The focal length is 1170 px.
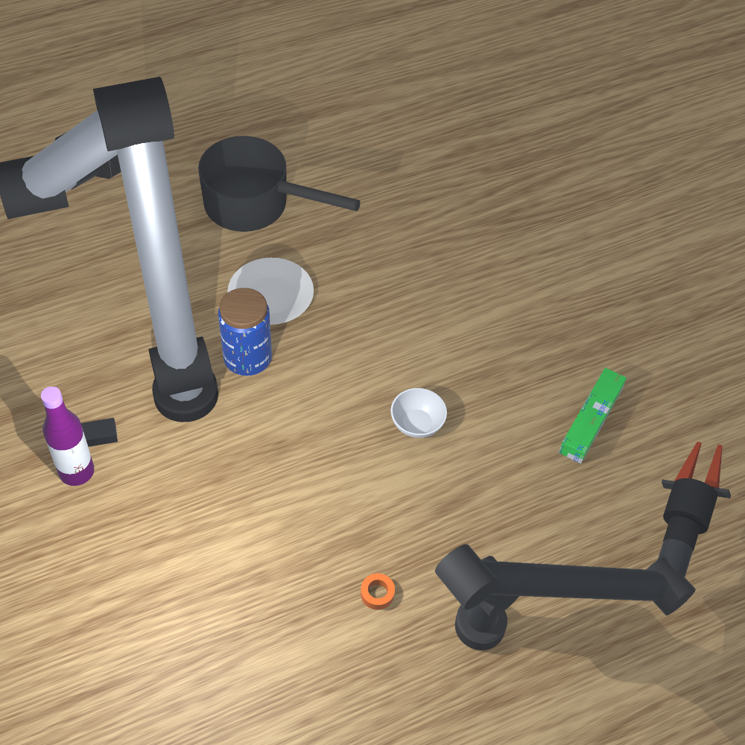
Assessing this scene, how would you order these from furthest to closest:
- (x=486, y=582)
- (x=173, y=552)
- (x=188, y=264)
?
(x=188, y=264), (x=173, y=552), (x=486, y=582)

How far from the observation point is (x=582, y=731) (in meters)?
1.763

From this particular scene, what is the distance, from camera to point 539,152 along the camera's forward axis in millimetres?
2461

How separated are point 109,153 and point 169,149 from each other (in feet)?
2.561

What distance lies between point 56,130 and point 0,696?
3.969ft

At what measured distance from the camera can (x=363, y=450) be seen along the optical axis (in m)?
2.030

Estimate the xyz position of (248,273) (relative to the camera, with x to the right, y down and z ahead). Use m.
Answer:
(-0.236, -0.189, 2.230)

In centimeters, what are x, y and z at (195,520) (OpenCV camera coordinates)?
(-29.2, 24.4, 194.1)

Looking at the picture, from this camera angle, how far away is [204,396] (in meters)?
2.039

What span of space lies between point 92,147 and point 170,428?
1.859 feet

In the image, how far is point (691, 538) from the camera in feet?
5.978

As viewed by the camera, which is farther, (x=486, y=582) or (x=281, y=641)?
(x=281, y=641)

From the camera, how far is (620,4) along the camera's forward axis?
275.0 cm

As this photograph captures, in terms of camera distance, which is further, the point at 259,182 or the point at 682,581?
the point at 259,182

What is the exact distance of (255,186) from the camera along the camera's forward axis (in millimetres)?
2370

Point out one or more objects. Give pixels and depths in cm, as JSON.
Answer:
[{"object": "jar", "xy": [245, 331], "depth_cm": 199.8}, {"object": "bowl", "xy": [419, 412], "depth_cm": 207.4}]

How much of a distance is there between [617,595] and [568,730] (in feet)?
0.727

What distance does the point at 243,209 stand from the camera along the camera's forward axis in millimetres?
2251
